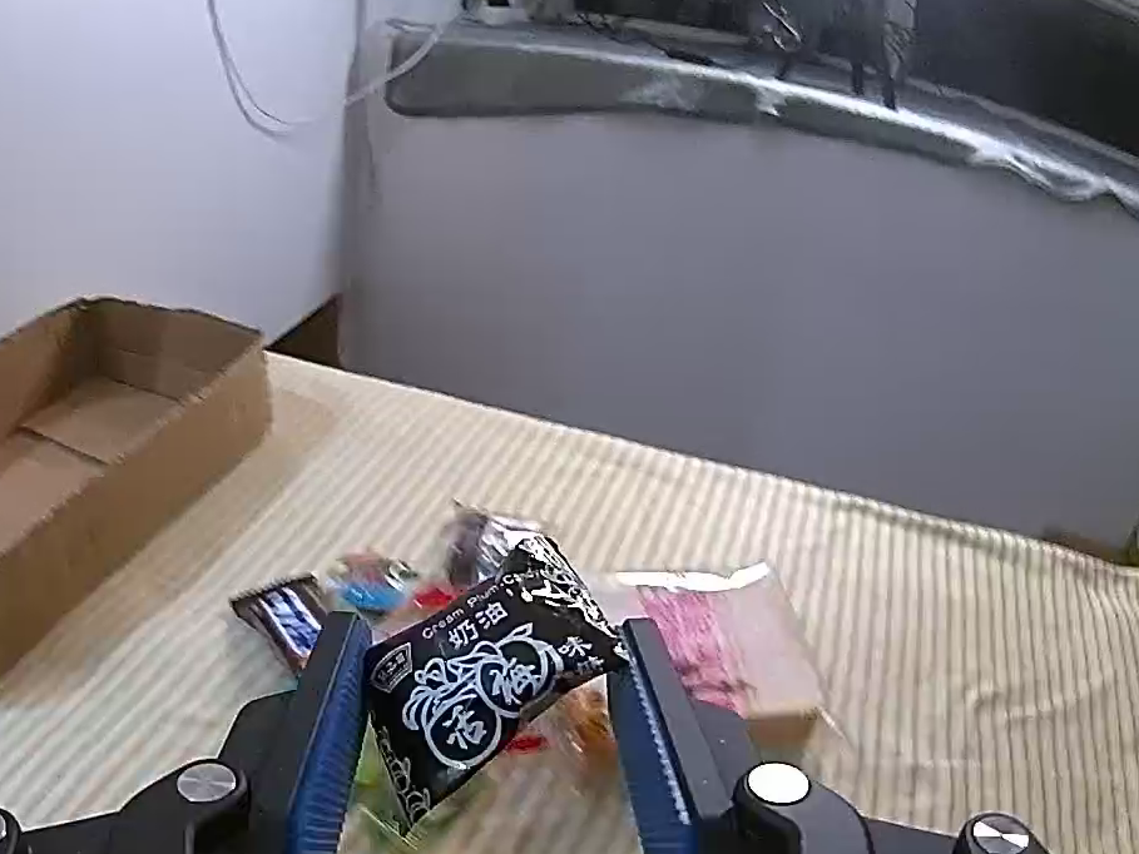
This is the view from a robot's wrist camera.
When the box seen at (98, 420) is dragged toward the photo's centre, which side of it trails, left or right? left
If the gripper is at the image centre, which way, right or left, must it move in the image to get away from the box seen at (98, 420)? right
